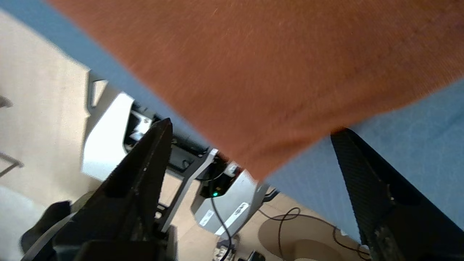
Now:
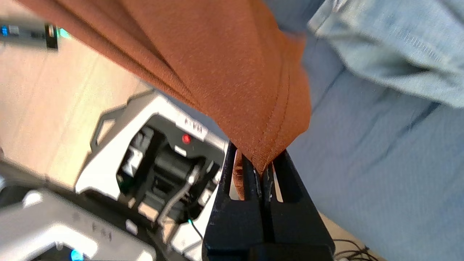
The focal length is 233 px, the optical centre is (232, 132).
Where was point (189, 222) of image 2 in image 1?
[213, 195]
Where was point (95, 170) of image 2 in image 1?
[97, 140]
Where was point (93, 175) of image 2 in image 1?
[96, 145]
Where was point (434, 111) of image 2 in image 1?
out of view
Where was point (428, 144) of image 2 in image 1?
out of view
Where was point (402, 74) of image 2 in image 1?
out of view
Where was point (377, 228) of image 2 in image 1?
out of view
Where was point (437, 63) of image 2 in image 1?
out of view
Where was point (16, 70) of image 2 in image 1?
out of view
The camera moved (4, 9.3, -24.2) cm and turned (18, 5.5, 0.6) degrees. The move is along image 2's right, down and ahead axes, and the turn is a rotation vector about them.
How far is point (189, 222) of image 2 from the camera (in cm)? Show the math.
In image 1: (213, 195)
Lens distortion: small
Without the rotation = (213, 195) rotated by (-18, -5.5, -0.6) degrees = (187, 286)
Parallax in y = 286 - 222 = 64 px
Pixels from centre = 286 - 132 = 154 px
Depth = (focal length * move down - pixels from centre * move ahead) / parallax = (233 * 9.3 - 154 * (-24.2)) / 64 = (2166.9 - (-3726.8)) / 64 = 5893.7 / 64 = 92.1 cm
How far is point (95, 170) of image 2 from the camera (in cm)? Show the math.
In image 1: (97, 140)
Lens distortion: small
Without the rotation = (97, 140) rotated by (-18, -5.5, -0.6) degrees = (55, 222)
Parallax in y = 222 - 170 = 52 px
Pixels from centre = 222 - 132 = 90 px
Depth = (focal length * move down - pixels from centre * move ahead) / parallax = (233 * 9.3 - 90 * (-24.2)) / 52 = (2166.9 - (-2178)) / 52 = 4344.9 / 52 = 83.6 cm
